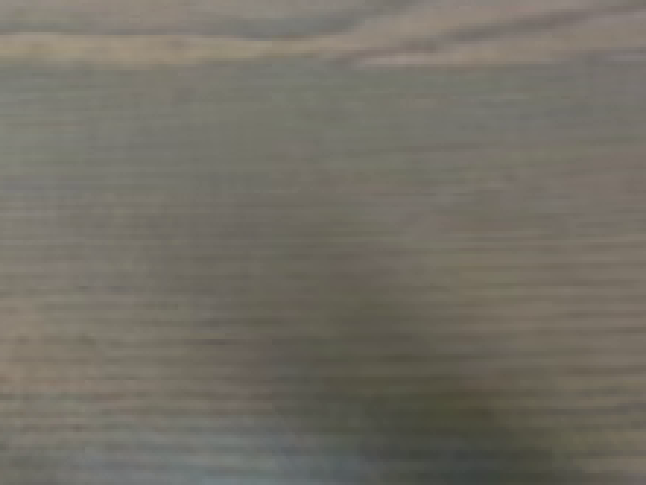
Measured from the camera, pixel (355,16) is 33.0 centimetres away.
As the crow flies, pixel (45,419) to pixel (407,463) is 8.6 centimetres.
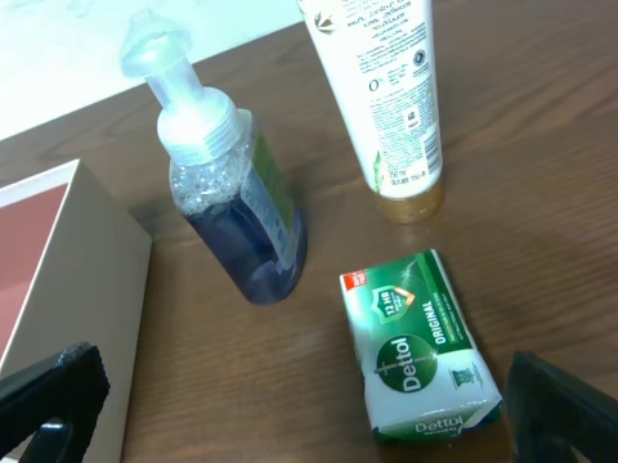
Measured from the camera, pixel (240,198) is 21.0 centimetres away.
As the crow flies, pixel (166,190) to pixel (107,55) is 26.6 centimetres.
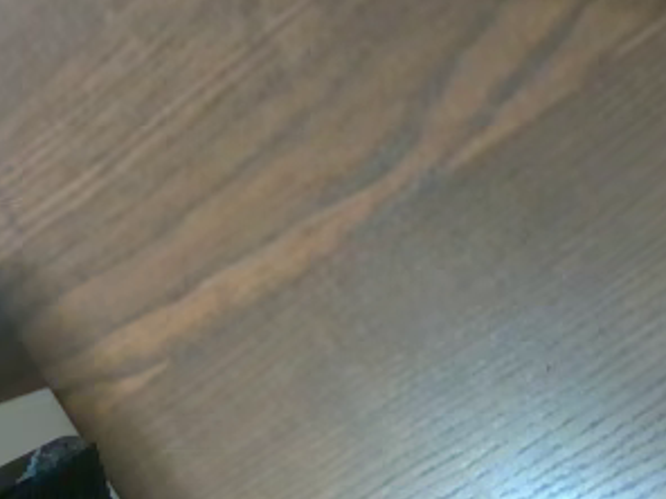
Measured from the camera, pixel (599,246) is 25.4 centimetres away.
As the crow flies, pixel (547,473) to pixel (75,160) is 23.1 centimetres.
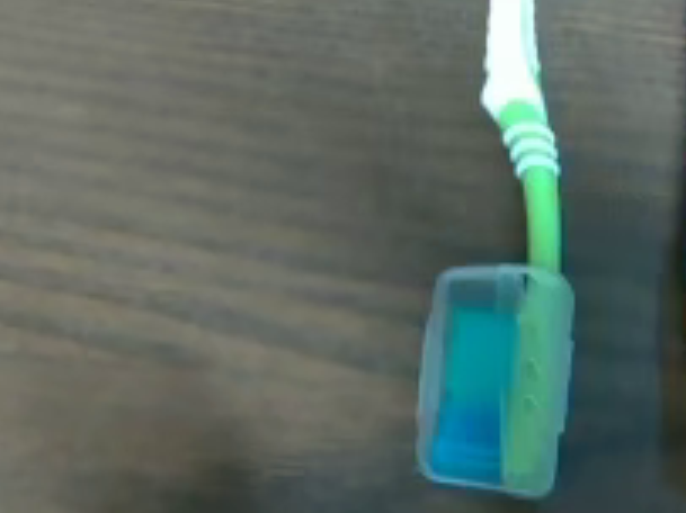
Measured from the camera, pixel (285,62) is 22.0 centimetres away.
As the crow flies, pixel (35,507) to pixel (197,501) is 2.7 centimetres.
